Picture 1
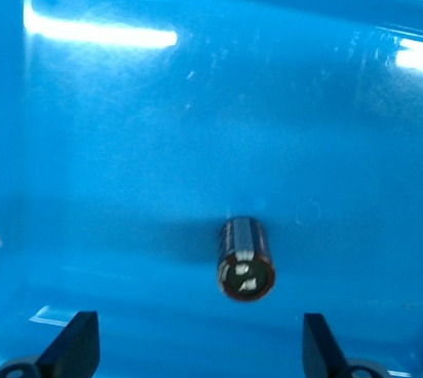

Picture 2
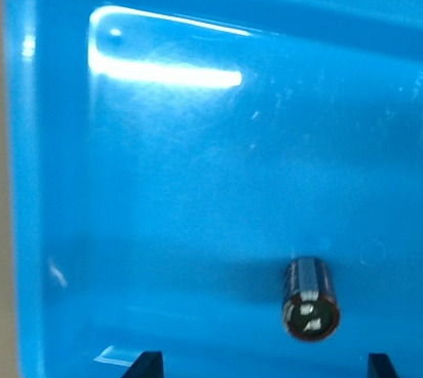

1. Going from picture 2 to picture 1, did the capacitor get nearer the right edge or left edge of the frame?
left edge
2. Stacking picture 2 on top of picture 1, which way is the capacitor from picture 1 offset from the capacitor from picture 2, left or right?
left
